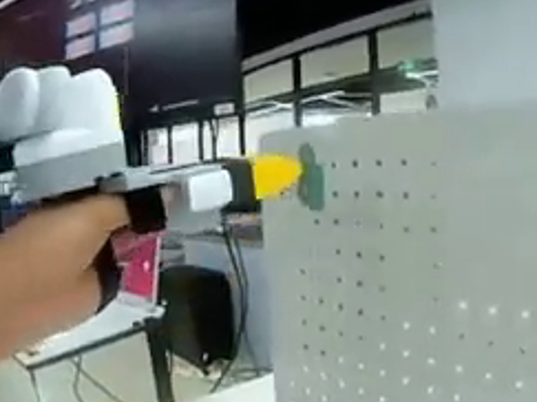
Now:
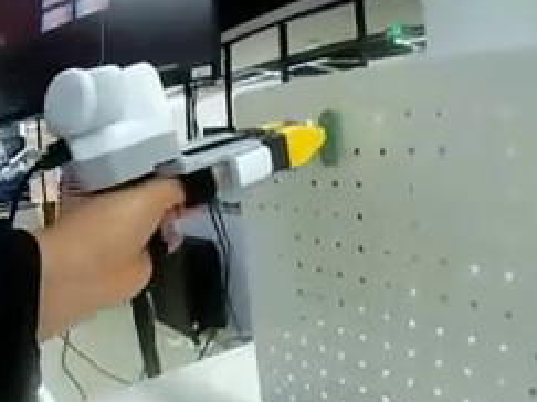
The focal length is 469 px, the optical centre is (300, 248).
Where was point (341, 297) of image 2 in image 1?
[362, 334]
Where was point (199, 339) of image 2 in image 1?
[209, 369]
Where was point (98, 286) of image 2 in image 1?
moved
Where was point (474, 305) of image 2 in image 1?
[491, 344]
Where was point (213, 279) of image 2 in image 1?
[222, 312]
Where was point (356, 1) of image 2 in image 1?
[369, 34]
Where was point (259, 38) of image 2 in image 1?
[274, 70]
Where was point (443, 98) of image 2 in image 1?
[465, 146]
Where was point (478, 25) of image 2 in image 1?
[490, 60]
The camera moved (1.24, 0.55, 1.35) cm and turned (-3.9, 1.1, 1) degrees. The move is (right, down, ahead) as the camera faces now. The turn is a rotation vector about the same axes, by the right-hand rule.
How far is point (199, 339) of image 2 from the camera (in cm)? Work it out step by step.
Match in image 1: (209, 369)
Lens distortion: small
Without the rotation = (209, 369) rotated by (3.9, -1.1, -1) degrees = (203, 338)
Parallax in x = 203 - 199 = 4 px, too small to triangulate
Estimated depth ≈ 273.8 cm
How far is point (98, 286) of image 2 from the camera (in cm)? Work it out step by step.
Match in image 1: it moved, so can't triangulate
Estimated depth ≈ 26.9 cm
